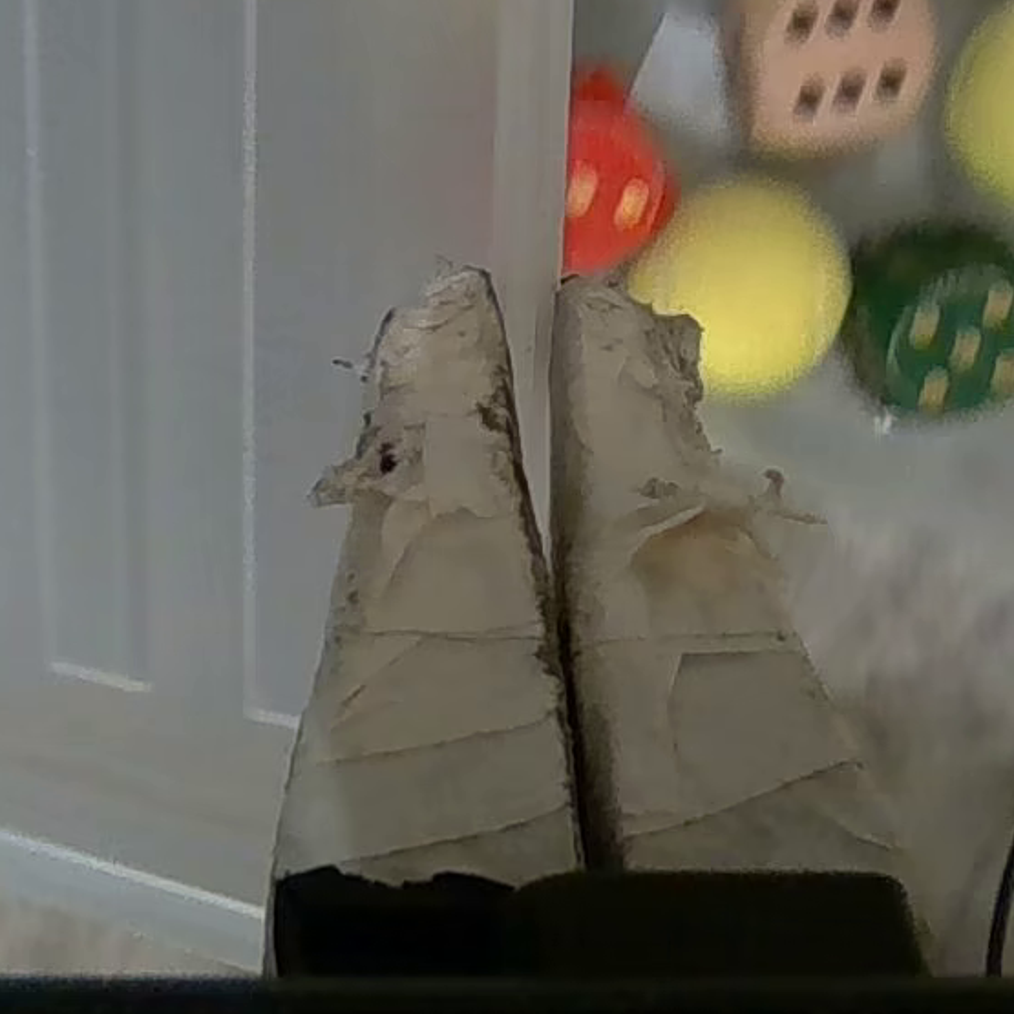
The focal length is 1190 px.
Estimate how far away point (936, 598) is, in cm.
45.1
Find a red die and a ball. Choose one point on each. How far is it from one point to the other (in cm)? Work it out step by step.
Red die: at (611, 176), depth ≈ 34.1 cm
Ball: at (757, 278), depth ≈ 34.9 cm
Offset in the image plane ≈ 5.3 cm
Depth offset = 34.9 - 34.1 = 0.8 cm
Straight-line distance = √(offset in the image plane² + depth offset²) = √(5.3² + 0.8²) = 5.4 cm
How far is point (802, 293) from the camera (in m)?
0.351
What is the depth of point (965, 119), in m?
0.343
